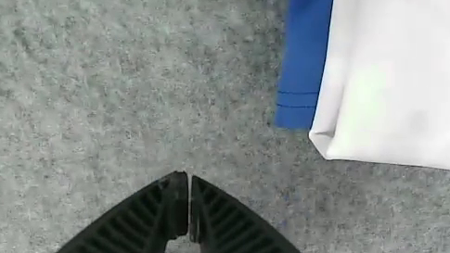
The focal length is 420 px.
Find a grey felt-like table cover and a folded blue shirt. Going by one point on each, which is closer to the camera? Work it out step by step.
Grey felt-like table cover: pixel (51, 33), depth ≈ 21.3 cm
Folded blue shirt: pixel (319, 16), depth ≈ 17.6 cm
Depths: 17.6 < 21.3
Closer: folded blue shirt
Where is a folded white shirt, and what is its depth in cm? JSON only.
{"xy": [421, 33], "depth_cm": 16.2}
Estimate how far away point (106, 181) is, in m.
0.24
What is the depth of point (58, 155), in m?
0.24
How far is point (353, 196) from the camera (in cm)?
24.6
